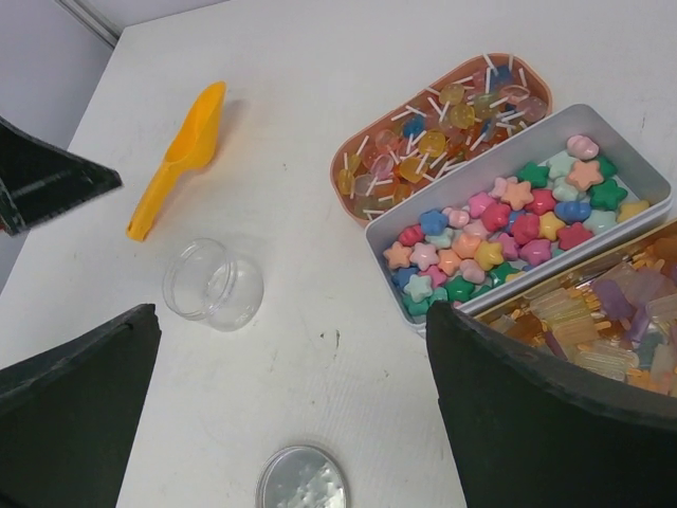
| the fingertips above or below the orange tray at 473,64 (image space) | below |
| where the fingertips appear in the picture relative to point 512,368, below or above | above |
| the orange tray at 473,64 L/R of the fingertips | right |
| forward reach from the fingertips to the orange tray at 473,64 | 30.0 centimeters |
